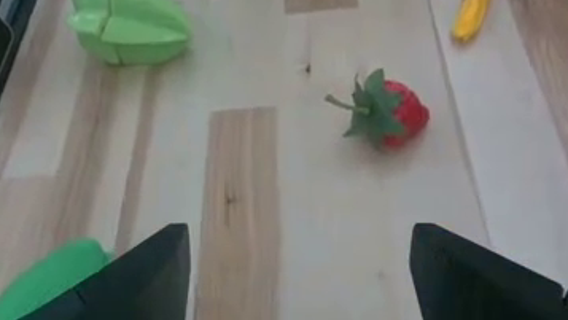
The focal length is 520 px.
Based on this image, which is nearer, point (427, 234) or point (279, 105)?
point (427, 234)

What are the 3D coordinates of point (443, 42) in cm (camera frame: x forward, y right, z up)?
(30.1, 9.0, 6.7)

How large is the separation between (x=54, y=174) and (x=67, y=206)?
24mm

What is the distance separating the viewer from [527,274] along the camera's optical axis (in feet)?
0.270

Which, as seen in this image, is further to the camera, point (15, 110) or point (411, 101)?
point (15, 110)

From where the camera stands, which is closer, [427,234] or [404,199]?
[427,234]

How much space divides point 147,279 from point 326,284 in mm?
165

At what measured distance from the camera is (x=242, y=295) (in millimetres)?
233

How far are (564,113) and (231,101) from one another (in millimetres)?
173

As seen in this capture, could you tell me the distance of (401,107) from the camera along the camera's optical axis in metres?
0.248

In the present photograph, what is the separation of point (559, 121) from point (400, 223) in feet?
0.321

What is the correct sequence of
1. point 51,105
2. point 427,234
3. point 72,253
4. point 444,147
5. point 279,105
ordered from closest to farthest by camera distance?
point 427,234 < point 72,253 < point 444,147 < point 279,105 < point 51,105

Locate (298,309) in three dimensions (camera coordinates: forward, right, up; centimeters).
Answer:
(22.7, 0.6, -6.5)

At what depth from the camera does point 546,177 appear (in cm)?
24.8

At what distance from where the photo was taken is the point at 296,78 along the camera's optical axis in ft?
0.979

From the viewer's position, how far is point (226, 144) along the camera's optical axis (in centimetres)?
27.9

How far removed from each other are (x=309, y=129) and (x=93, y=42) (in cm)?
14.1

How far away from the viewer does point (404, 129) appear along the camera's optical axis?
25.2 cm

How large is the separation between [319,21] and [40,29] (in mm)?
194

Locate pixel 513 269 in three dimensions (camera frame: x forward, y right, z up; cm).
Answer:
(8.4, 3.6, -1.7)

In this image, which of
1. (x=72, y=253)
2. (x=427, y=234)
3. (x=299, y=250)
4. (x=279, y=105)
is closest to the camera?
(x=427, y=234)

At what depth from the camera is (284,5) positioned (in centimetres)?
33.4

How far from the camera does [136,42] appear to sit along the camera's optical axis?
295mm
